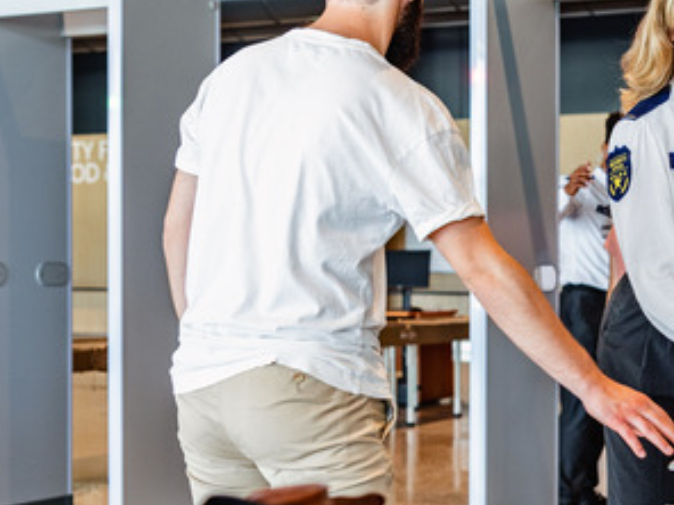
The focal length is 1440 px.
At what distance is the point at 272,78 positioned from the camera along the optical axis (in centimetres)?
204

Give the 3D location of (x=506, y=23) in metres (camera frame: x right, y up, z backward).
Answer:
(0.46, 0.62, -3.86)

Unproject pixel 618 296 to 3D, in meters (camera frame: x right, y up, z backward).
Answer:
(0.49, -0.08, -2.47)

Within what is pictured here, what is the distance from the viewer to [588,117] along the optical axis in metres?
11.5

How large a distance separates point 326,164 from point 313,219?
0.08 meters

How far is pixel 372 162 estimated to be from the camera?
1963mm

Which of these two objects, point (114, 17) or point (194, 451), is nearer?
point (194, 451)

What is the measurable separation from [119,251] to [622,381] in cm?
277

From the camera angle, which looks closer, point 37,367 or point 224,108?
point 224,108

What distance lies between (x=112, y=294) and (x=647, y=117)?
2.83 meters

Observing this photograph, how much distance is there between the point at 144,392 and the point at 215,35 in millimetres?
1369

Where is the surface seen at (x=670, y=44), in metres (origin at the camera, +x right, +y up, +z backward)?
(0.56, 0.35, -2.38)

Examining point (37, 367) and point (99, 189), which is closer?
point (37, 367)

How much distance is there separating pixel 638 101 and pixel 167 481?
9.83ft

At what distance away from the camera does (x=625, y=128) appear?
7.82 feet

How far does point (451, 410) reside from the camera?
951cm

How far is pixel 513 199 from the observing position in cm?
393

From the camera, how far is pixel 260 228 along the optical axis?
2003 millimetres

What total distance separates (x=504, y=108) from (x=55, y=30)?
246cm

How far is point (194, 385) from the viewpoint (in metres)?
2.08

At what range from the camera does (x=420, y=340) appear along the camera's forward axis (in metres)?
7.73

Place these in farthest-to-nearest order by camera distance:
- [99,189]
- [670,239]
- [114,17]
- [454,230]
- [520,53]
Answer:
[99,189] > [114,17] > [520,53] > [670,239] > [454,230]

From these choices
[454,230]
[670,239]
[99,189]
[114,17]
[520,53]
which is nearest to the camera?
[454,230]
